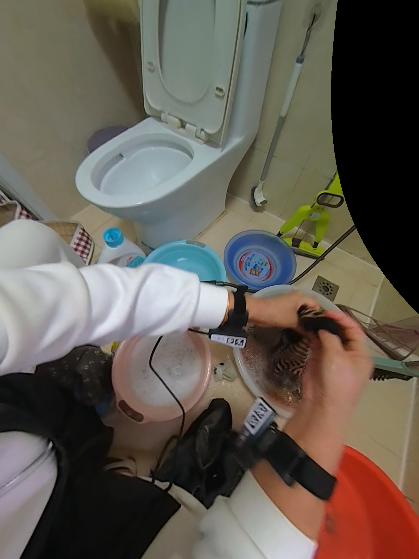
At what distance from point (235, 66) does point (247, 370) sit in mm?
845

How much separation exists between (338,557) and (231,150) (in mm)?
1183

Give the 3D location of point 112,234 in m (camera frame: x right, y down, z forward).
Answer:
(-0.313, -0.145, 0.635)

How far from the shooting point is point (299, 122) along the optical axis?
0.71 meters

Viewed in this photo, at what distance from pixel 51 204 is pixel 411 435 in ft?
5.69

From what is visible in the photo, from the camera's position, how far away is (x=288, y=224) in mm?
805

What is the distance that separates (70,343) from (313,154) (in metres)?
0.95

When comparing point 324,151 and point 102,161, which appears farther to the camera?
point 324,151

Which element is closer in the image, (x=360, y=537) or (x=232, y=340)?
(x=232, y=340)

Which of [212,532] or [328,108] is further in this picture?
[328,108]

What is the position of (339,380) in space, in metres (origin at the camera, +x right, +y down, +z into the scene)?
(0.153, 0.118, 0.230)

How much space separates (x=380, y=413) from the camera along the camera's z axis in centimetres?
65.5

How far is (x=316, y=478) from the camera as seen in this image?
19.2 centimetres

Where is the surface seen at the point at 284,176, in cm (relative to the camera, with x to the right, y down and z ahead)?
(32.5, -44.3, 84.6)

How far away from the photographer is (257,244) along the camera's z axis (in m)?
0.87

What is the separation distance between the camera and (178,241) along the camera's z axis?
80.1cm

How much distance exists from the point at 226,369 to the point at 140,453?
335mm

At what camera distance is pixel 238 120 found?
2.066ft

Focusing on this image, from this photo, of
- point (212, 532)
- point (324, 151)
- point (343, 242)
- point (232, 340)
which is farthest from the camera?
point (343, 242)

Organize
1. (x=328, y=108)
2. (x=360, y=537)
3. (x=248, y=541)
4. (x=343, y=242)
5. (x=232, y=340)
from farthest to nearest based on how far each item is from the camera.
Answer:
(x=343, y=242)
(x=328, y=108)
(x=360, y=537)
(x=232, y=340)
(x=248, y=541)

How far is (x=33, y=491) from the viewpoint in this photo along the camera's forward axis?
183 mm

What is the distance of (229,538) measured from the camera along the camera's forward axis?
18.8 cm

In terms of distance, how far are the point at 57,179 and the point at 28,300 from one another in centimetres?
105.2
